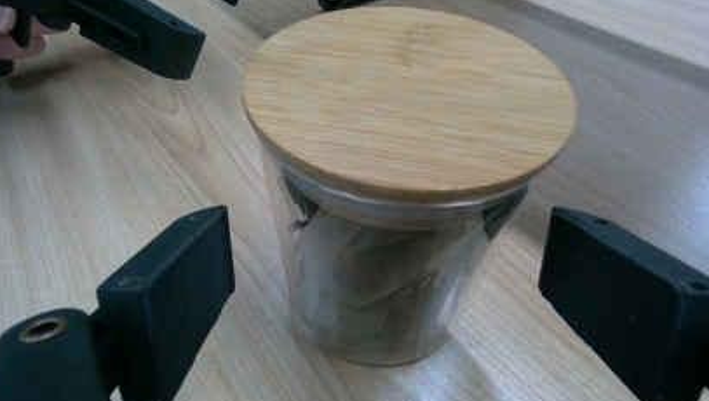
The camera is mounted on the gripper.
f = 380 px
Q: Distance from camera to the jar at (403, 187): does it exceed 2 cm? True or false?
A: true
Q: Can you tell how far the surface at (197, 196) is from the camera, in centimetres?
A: Its depth is about 16.8 cm.
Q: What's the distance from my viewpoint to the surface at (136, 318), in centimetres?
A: Estimated at 6.1 cm.
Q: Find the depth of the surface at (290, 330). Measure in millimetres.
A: 128 mm from the camera.
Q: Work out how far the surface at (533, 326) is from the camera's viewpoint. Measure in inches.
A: It's about 5.2 in away.
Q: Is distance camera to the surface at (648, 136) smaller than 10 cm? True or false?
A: false
